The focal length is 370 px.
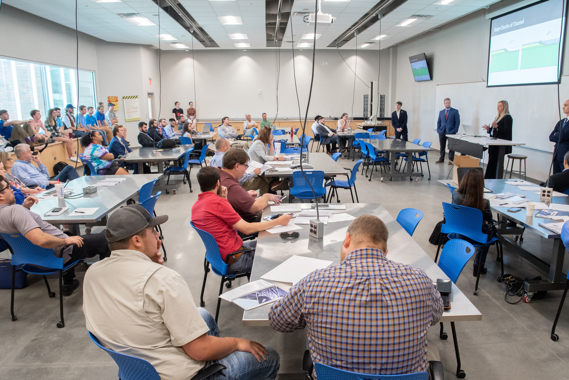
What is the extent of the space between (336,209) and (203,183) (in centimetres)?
127

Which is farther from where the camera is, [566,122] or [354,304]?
[566,122]

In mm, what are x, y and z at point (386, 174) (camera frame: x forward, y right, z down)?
(8094, 2260, -346)

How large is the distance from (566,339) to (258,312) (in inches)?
93.6

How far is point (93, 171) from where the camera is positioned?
615 cm

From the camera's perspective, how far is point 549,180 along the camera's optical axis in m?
4.22

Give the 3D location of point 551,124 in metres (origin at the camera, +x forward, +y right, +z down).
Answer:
(7.11, 5.18, -1.28)

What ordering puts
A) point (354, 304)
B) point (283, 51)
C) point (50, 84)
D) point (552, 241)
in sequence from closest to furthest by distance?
point (354, 304) < point (552, 241) < point (50, 84) < point (283, 51)

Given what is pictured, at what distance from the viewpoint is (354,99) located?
55.5 ft

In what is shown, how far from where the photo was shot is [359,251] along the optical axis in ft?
4.88

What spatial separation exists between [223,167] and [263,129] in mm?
2682

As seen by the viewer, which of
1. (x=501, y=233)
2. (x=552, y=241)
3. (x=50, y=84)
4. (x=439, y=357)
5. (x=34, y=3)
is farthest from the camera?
(x=50, y=84)

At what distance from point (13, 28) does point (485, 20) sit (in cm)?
1137

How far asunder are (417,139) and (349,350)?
25.9 ft

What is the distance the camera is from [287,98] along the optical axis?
1678 cm

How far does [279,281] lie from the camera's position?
2076 mm

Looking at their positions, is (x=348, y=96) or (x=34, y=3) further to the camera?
(x=348, y=96)

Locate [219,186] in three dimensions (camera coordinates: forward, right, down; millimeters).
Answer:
(2920, -518, -31)

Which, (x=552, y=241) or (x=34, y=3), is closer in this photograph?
(x=552, y=241)

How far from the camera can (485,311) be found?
3027mm

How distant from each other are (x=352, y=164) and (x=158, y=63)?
36.0ft

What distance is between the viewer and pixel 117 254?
156 cm

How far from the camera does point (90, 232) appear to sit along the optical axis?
15.3ft
